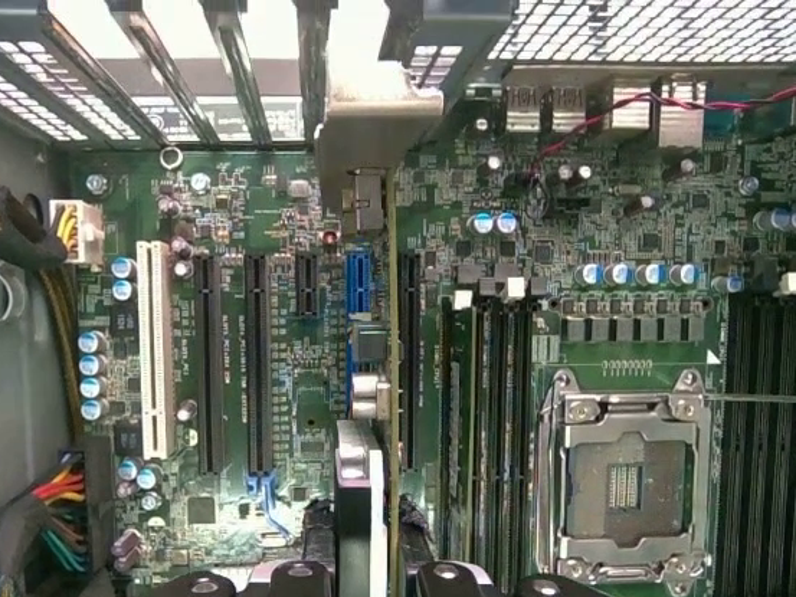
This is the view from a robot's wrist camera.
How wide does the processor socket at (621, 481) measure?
0.078 m.
